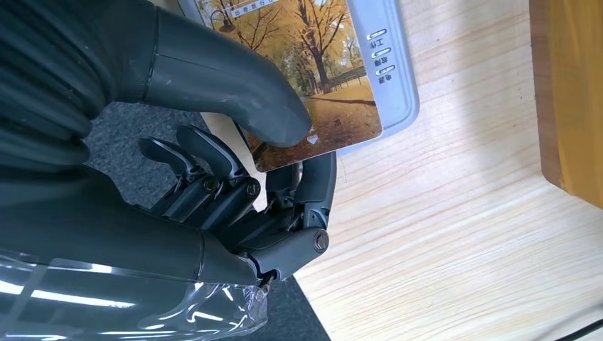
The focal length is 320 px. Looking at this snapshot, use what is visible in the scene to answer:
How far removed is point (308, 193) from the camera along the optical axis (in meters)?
0.15

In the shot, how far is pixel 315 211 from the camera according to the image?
0.488 feet

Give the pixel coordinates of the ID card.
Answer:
[313,79]

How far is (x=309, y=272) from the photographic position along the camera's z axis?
275 mm
